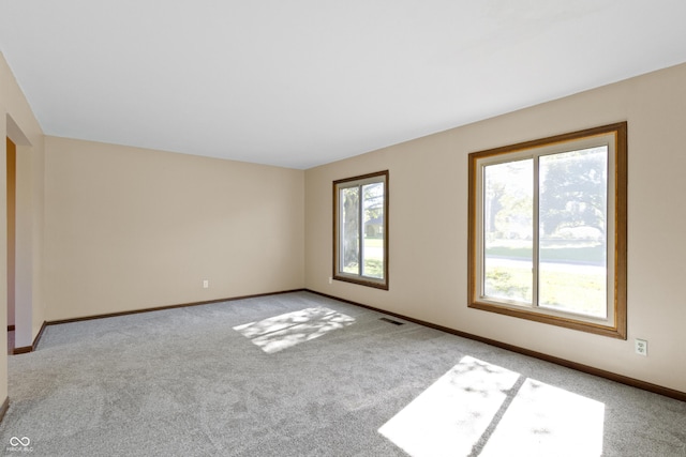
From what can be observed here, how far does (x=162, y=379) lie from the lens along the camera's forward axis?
286 centimetres

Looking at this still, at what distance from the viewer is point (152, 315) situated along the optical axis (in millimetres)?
4992

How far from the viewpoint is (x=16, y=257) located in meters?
3.60

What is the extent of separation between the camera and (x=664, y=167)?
261 cm

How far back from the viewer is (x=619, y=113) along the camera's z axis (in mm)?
2844

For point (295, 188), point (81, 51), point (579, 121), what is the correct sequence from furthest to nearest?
point (295, 188) → point (579, 121) → point (81, 51)

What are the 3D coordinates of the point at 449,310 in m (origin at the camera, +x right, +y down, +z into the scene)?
(1.31, 1.01, 4.17)

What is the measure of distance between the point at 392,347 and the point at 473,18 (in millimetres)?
3027

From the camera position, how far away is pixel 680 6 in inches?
74.6

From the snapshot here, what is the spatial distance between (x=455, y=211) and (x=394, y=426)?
266 cm

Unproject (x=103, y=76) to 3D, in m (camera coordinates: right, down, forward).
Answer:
(-1.95, -1.24, 2.77)

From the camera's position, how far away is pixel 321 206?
6539 millimetres

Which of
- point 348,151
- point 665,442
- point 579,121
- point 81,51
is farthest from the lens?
point 348,151

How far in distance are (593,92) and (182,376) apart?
4.34m

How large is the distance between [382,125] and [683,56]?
2573mm

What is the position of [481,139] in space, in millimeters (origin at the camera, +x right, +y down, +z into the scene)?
(1579, -1012, 3871)

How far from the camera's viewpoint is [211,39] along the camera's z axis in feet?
7.29

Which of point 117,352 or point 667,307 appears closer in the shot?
point 667,307

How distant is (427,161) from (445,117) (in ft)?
2.63

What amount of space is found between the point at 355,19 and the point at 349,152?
3496mm

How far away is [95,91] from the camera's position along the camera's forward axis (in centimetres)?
309

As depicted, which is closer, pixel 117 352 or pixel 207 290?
pixel 117 352

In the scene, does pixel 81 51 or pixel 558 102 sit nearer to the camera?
pixel 81 51
